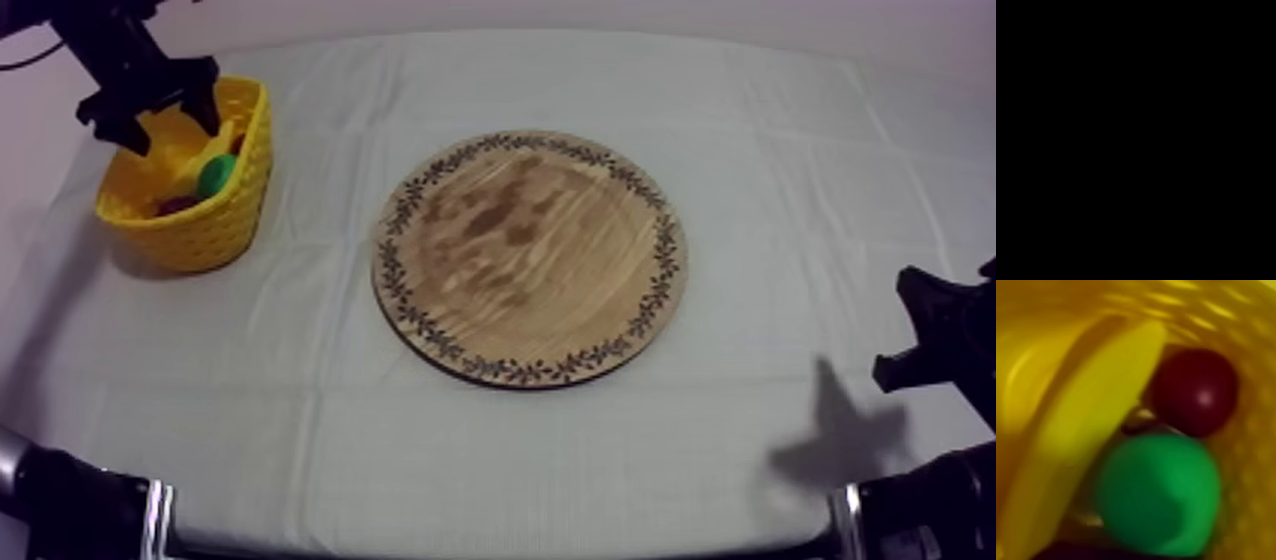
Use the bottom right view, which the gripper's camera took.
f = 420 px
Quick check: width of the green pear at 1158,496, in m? roughly 0.069 metres
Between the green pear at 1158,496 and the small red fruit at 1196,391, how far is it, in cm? roughly 5.8 centimetres
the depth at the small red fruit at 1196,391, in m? roughly 0.214 metres
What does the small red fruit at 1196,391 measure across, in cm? roughly 4.7 centimetres
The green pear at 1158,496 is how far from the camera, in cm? roughly 20.9 centimetres
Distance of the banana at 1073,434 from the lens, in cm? roughly 21.9 centimetres
